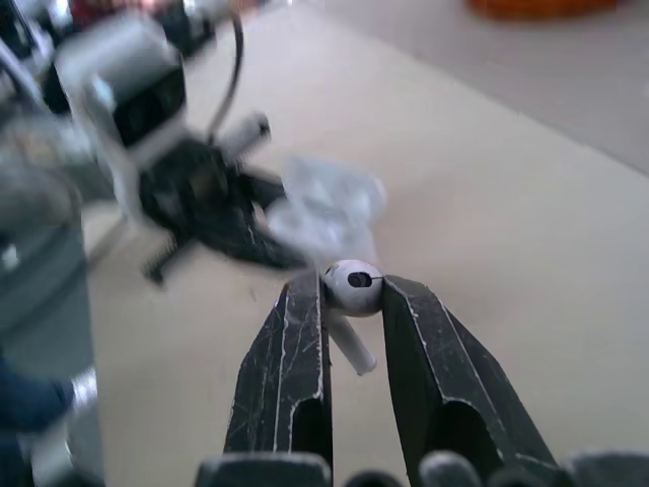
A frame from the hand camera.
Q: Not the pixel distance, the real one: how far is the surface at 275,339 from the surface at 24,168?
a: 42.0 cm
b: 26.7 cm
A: b
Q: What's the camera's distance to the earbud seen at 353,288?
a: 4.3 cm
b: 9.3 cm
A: b
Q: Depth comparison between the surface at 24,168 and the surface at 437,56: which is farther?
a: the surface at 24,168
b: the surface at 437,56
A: b
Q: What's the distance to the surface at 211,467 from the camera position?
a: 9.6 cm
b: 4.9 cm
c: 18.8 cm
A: b
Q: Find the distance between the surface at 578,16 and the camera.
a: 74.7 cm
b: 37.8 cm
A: b
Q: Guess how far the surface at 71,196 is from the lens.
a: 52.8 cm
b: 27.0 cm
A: b
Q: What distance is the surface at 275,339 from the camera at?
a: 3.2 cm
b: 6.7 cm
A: b
